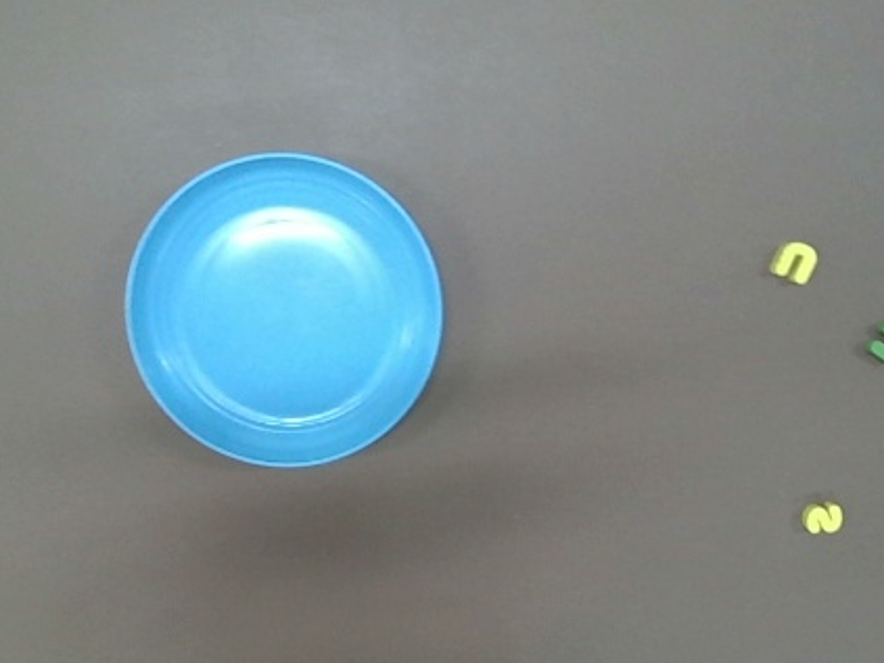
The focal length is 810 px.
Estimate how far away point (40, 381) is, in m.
0.54
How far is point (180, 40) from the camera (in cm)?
49.3
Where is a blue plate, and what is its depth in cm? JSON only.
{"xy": [285, 306], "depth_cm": 52.4}
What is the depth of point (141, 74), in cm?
49.6
